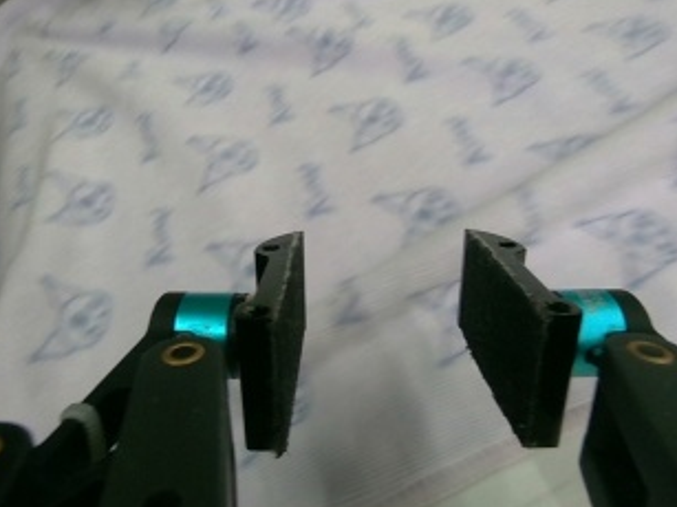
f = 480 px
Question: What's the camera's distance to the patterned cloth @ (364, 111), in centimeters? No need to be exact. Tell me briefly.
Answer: Maybe 20 centimetres.

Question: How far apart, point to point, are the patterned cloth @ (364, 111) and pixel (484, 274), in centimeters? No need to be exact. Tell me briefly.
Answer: About 12 centimetres.

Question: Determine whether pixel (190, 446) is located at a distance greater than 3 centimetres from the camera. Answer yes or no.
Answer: yes

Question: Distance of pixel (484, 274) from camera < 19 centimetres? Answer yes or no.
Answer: yes

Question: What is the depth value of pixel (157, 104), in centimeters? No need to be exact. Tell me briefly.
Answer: About 22 centimetres from the camera.

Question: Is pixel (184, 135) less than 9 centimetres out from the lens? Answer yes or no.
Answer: no

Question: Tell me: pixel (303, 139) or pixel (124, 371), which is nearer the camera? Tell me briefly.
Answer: That's pixel (124, 371).

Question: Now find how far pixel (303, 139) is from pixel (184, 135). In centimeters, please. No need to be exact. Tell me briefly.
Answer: Somewhere around 5 centimetres.

